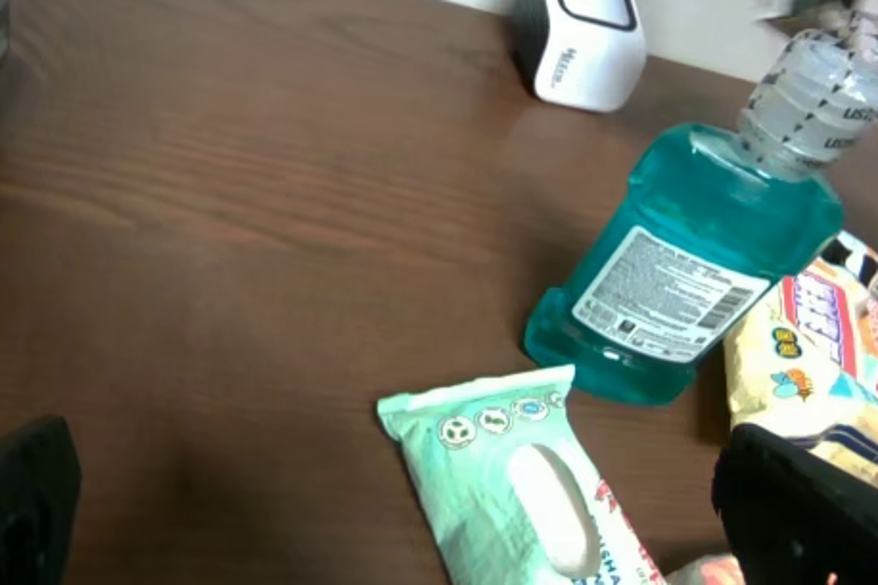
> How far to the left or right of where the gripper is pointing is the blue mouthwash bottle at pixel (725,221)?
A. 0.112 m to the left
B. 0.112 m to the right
B.
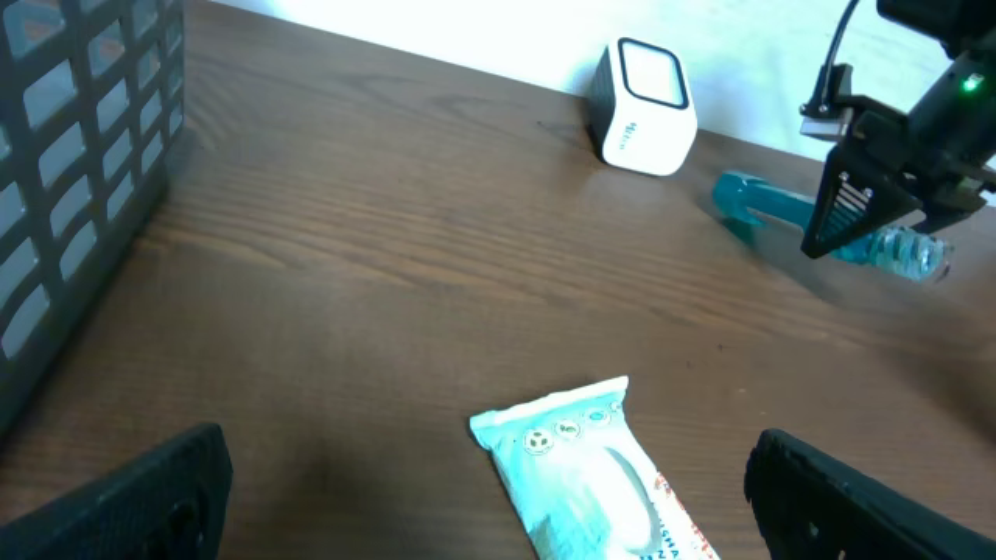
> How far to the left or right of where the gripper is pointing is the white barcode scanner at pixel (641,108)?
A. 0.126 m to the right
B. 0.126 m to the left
A.
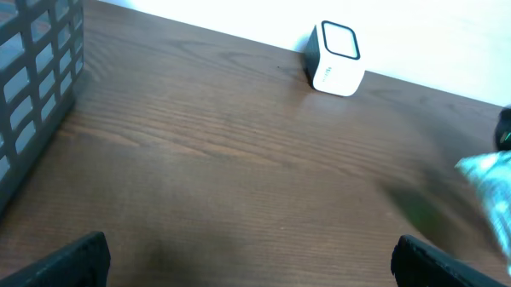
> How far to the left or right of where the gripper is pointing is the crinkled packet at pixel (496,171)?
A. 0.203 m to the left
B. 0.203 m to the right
B.
